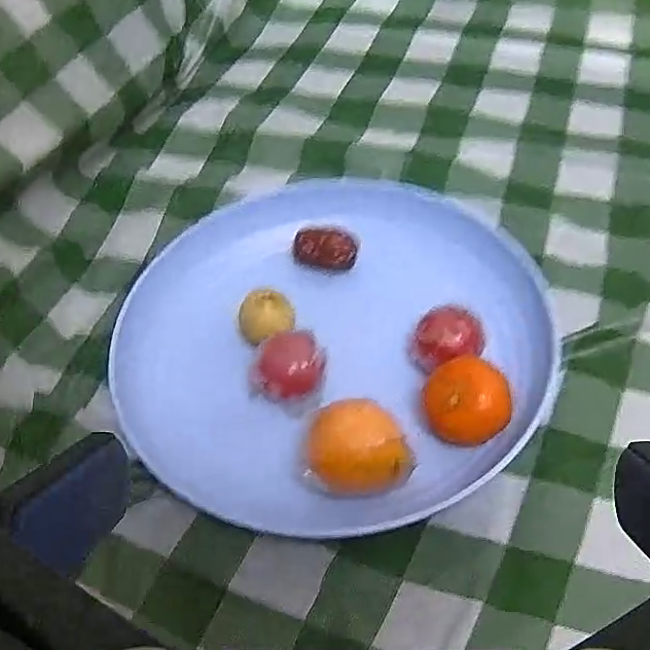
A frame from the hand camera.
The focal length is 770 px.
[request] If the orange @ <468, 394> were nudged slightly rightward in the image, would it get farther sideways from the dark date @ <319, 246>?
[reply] Yes
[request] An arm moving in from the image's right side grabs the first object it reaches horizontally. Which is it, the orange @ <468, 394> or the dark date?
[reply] The orange
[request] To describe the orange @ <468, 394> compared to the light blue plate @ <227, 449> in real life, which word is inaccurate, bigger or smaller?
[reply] Bigger
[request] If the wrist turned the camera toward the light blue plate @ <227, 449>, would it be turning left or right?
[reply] Left
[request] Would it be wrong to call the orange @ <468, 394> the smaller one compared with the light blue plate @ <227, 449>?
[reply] No
